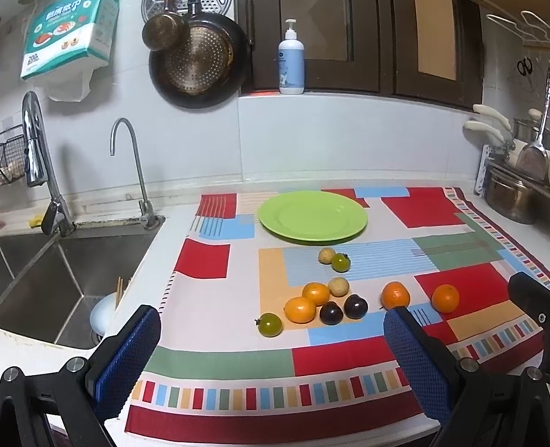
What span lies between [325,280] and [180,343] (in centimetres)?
21.8

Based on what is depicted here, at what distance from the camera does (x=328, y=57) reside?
0.596 meters

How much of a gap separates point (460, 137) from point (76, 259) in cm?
112.0

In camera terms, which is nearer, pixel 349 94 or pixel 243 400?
pixel 243 400

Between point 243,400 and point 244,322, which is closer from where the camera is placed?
point 243,400

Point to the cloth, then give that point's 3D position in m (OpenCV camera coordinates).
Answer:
(430,214), at (0.368, -0.024, 0.567)

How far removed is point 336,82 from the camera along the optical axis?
0.612m

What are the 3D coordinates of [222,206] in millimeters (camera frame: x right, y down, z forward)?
(-118, -39, 606)

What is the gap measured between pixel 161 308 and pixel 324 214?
1.214 ft

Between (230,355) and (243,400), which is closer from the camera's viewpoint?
(243,400)

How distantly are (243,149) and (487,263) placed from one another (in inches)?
22.70

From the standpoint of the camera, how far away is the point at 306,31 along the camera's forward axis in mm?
561

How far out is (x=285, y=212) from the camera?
56.9 cm

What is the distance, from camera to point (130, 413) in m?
0.192

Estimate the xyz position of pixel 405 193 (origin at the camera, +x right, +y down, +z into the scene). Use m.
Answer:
(0.339, -0.079, 0.645)

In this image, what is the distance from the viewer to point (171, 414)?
201 millimetres

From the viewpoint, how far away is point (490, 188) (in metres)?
0.596

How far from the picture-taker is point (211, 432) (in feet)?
0.617
